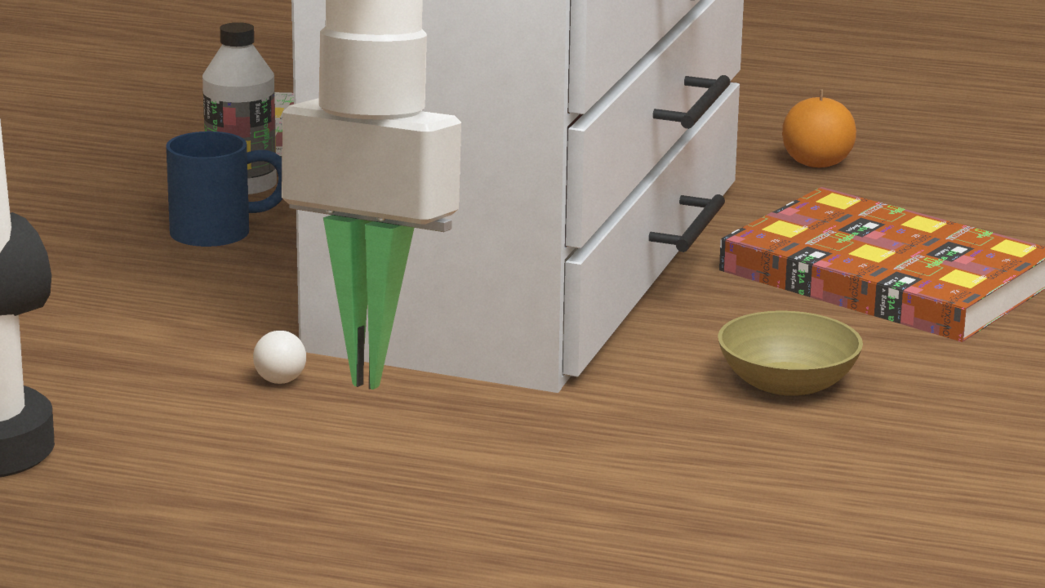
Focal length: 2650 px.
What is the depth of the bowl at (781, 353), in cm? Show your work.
Physical size ≈ 10.8 cm
Endpoints: (722, 353), (860, 353)
Size in the image = 860 - 722 = 138 px
Distance = focal length · physical size / size in the image = 2650 · 10.8 / 138 = 207.4 cm
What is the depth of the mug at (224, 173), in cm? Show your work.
Physical size ≈ 10.0 cm
Endpoints: (223, 132), (227, 243)
Size in the image = √((227 - 223)² + (243 - 132)²) = 111 px
Distance = focal length · physical size / size in the image = 2650 · 10.0 / 111 = 238.7 cm
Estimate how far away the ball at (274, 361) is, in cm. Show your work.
Physical size ≈ 3.9 cm
Endpoints: (261, 375), (298, 338)
Size in the image = √((298 - 261)² + (375 - 338)²) = 52 px
Distance = focal length · physical size / size in the image = 2650 · 3.9 / 52 = 198.8 cm
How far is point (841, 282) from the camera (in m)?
2.139
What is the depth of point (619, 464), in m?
1.880
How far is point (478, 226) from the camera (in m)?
1.958
